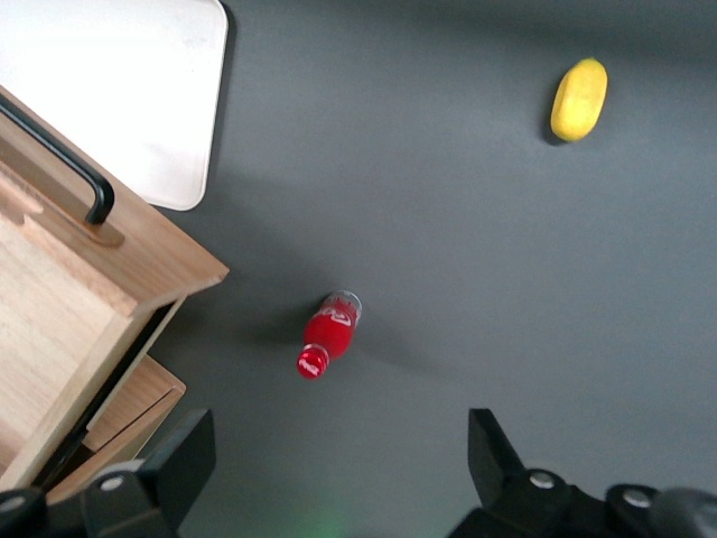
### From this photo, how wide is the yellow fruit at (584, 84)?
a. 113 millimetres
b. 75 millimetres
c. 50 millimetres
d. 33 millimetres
c.

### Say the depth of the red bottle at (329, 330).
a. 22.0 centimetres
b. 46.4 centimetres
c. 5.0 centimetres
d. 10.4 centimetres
b.

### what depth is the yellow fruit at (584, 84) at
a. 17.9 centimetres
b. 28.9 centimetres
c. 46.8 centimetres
c.

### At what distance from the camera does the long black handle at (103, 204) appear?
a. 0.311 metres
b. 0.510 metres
a.

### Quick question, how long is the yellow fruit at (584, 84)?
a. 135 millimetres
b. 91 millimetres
b.

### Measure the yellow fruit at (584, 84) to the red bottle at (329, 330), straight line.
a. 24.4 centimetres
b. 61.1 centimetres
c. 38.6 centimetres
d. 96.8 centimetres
c.

